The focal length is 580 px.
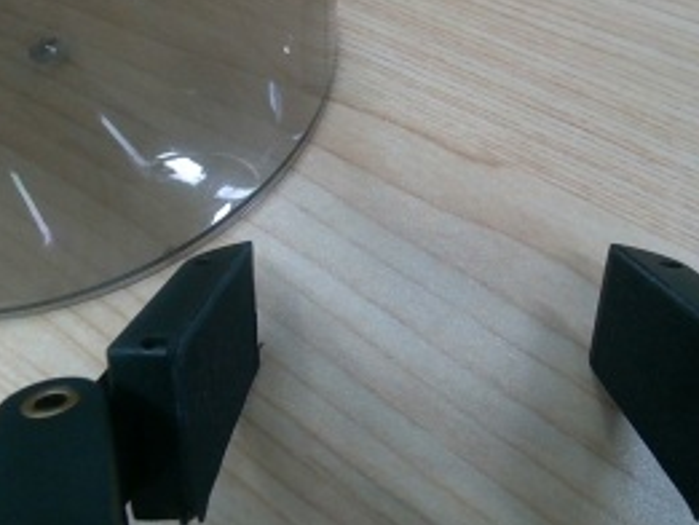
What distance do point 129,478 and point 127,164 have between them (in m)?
0.081

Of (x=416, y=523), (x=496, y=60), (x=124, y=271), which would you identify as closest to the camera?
(x=416, y=523)

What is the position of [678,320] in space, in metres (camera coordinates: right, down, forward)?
(0.042, 0.007, 0.072)

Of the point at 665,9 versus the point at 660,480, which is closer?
the point at 660,480

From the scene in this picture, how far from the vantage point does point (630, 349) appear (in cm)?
8.1

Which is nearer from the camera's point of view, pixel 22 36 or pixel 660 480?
pixel 660 480

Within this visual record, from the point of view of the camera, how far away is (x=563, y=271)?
114 millimetres

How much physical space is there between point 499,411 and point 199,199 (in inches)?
2.92

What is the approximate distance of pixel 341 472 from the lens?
9.7cm

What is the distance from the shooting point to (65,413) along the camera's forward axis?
0.204 ft

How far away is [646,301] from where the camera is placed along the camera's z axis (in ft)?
0.258

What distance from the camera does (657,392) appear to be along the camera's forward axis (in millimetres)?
76

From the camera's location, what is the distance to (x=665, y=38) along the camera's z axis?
0.476 feet

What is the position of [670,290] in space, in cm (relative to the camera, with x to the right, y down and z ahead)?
(4.2, 0.4, 7.4)

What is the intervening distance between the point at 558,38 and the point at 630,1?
26 mm

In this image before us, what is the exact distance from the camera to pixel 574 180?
0.125m

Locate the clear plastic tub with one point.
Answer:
(44, 113)

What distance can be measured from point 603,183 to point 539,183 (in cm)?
1.4
